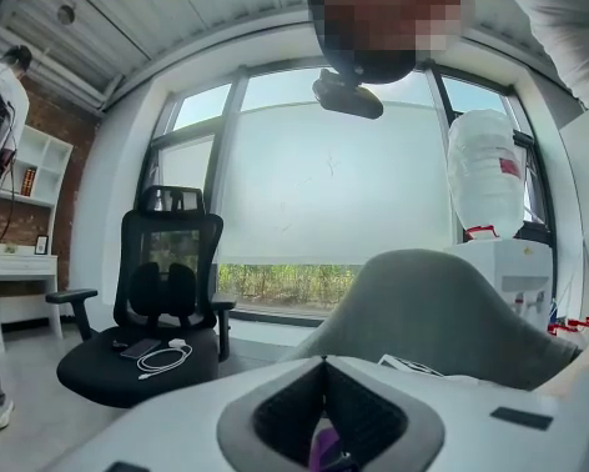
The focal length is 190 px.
Q1. Distance from camera to the black office chair near <156, 317> minus distance to the spot at <162, 352>: what is it? Roughly is fine.
A1. About 25 cm

Q2. Straight-line distance, the black office chair near <156, 317> to the spot at <165, 271>? Roughly is fine.
A2. About 22 cm

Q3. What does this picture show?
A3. It shows a bright room with chairs in front of a large window, seen from a low camera with a gripper at the bottom edge.

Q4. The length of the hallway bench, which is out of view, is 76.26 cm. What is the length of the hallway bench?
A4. The hallway bench is 76.26 cm long.

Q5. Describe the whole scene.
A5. A black chair and a grey-green chair stand in front of a wide window with a pale blind, and a water dispenser is on the right. A person leans in at the top, while another stands at the left near white shelves and a brick wall. Part of a gripper fills the bottom of the view.

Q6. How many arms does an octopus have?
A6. An octopus has eight arms.

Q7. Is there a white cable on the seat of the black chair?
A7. Yes, a white cable is lying on the seat.

